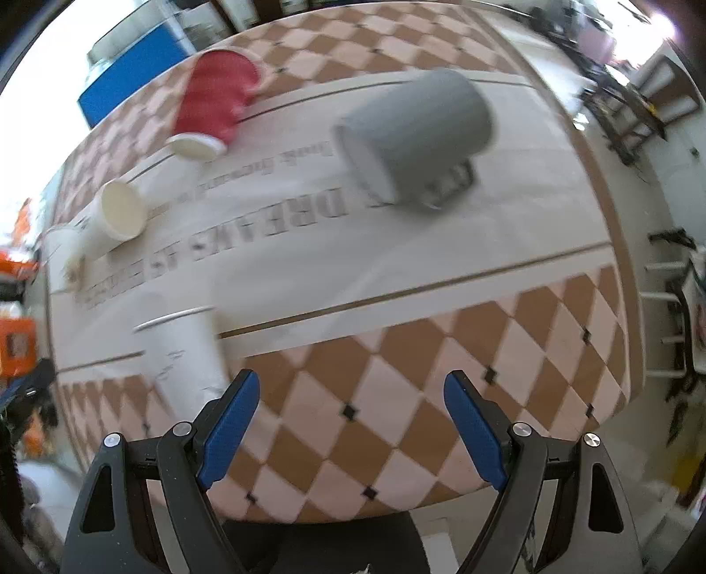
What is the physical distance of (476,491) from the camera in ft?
0.637

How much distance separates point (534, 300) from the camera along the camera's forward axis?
204 millimetres

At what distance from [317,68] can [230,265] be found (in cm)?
25.9

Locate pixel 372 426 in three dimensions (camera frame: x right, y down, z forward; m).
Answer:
(0.018, 0.105, 0.209)

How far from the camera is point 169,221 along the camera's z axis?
0.783ft

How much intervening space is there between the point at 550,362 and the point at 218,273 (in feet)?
1.049

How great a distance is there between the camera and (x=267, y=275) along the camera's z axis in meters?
0.225

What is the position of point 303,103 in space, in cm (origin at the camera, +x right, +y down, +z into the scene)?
(-5.1, -21.2, 23.5)

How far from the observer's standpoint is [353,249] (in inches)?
8.67

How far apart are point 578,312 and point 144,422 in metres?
0.486

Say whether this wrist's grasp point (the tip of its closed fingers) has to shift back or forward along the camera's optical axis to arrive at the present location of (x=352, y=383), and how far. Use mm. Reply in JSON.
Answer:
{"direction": "forward", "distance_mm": 84}

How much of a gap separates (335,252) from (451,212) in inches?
4.18

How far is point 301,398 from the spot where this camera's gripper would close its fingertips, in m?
0.106

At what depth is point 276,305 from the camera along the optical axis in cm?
22.2

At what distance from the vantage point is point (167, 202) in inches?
9.50

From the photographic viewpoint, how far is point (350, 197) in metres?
0.224

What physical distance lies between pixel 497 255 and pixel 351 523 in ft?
0.946

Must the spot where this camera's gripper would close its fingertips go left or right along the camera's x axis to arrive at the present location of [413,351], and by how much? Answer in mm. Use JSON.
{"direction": "right", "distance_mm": 49}

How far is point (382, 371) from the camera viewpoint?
0.212 meters

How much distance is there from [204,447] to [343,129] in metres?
0.194

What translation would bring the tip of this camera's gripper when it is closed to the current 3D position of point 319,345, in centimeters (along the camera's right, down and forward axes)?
(-2.6, 0.0, 8.8)

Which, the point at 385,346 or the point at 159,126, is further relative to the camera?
the point at 159,126

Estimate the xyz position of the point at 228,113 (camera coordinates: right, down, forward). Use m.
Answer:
(-0.118, -0.180, 0.197)

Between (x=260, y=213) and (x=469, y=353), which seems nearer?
(x=469, y=353)
